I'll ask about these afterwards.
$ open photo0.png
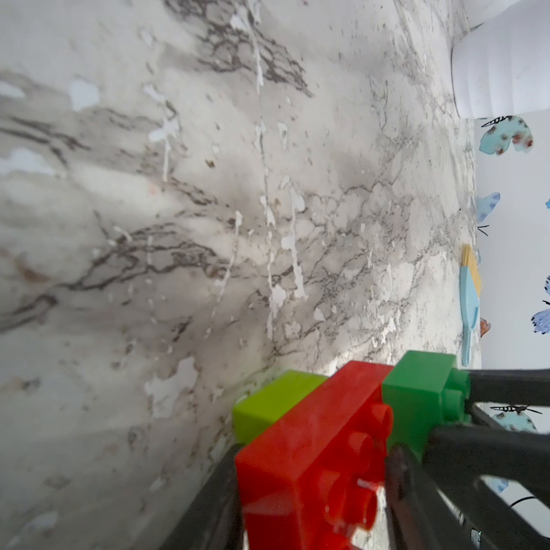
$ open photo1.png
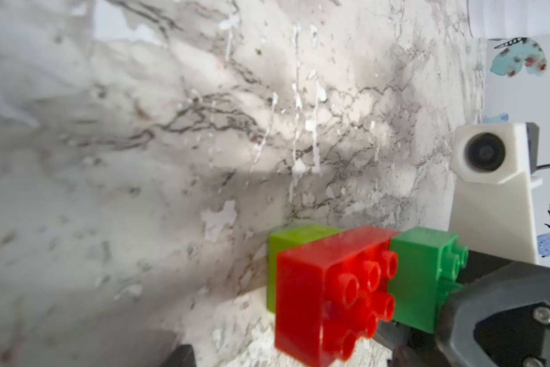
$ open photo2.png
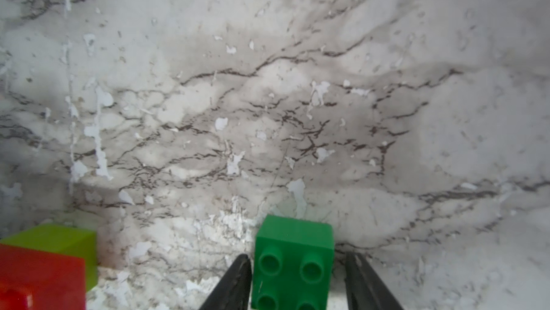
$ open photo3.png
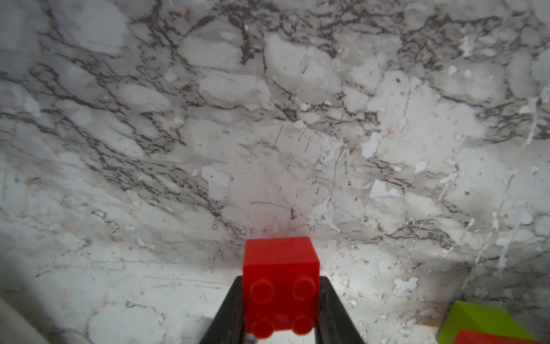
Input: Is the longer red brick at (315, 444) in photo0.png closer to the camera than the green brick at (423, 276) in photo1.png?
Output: yes
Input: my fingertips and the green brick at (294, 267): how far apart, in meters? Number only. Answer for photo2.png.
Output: 0.015
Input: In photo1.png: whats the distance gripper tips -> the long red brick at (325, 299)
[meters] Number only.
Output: 0.023
